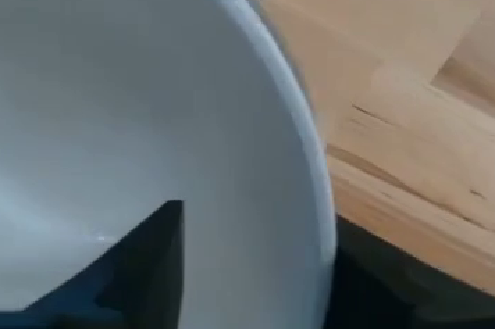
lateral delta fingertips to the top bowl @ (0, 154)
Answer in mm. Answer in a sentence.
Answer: Measured left/right from the fingertips, the top bowl @ (0, 154) sits 78 mm left.
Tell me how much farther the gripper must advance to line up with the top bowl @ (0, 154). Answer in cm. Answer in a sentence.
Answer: Projected onto the approach axis, the distance from the fingertips to the top bowl @ (0, 154) comes to 4.3 cm.
